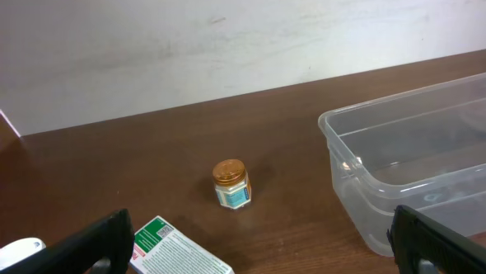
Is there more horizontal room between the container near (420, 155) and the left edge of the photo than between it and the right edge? Yes.
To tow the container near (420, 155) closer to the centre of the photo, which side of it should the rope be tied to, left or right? Left.
